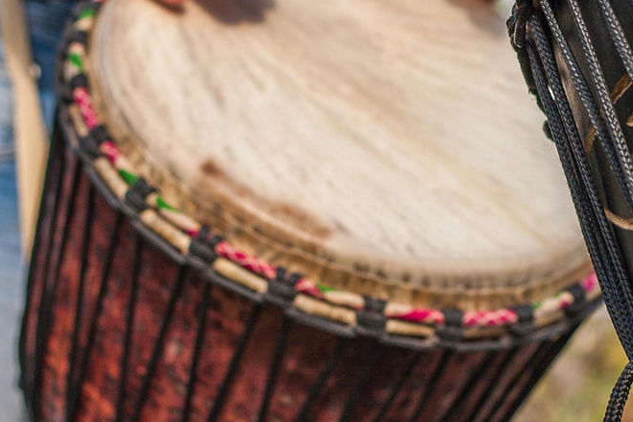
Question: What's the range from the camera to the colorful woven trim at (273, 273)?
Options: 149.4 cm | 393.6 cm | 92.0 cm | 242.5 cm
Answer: 92.0 cm

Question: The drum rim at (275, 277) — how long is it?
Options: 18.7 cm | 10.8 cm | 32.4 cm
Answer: 32.4 cm

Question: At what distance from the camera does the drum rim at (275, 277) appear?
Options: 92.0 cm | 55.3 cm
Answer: 92.0 cm

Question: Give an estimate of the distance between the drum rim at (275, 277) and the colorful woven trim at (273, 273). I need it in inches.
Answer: 0.1 in.

